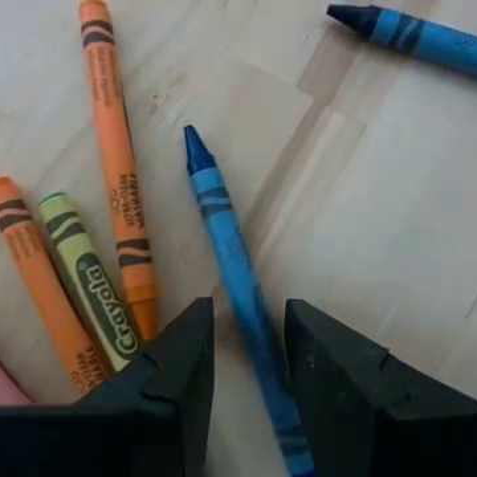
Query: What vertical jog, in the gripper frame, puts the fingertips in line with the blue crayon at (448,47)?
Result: The gripper's vertical error to the blue crayon at (448,47), expressed in its own frame, is 6.5 cm up.
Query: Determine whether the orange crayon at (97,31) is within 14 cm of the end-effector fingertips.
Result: Yes.
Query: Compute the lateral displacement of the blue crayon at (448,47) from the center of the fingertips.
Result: The left/right gap between the gripper fingers and the blue crayon at (448,47) measures 5.0 cm to the right.
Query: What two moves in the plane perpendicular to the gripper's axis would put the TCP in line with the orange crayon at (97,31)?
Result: The alignment correction needed for the orange crayon at (97,31) in the gripper's own frame is 4.1 cm to the left and 6.9 cm up.
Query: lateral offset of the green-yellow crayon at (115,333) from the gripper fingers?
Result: Laterally, the green-yellow crayon at (115,333) lies away from the gripper tips by 3.3 cm to the left.
